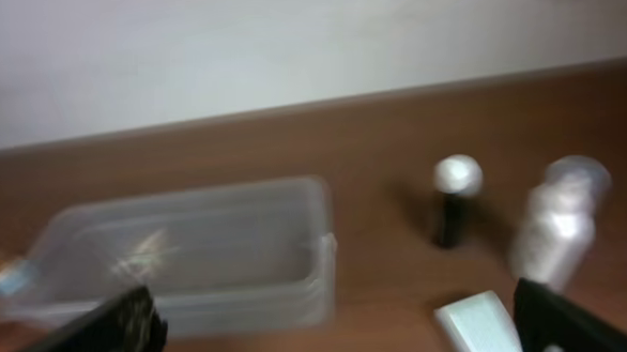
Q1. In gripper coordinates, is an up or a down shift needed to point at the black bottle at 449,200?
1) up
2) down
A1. 2

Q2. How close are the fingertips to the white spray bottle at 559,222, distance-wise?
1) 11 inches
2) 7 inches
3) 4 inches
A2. 1

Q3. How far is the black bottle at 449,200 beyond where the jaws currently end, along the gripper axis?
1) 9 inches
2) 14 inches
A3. 1

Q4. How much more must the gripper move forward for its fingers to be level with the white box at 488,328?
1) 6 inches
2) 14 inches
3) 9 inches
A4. 1

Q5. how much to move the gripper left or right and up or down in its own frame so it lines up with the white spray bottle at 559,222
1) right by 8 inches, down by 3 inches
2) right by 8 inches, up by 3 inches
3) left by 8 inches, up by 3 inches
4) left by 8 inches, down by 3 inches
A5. 1

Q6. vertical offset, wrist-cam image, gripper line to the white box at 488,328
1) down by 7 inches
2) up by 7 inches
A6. 1

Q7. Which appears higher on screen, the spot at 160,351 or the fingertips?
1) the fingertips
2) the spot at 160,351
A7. 1

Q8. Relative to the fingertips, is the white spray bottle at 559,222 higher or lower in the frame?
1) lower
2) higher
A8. 2

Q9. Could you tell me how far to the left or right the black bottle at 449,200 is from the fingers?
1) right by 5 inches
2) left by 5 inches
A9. 1

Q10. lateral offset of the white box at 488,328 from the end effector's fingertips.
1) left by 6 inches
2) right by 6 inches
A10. 2

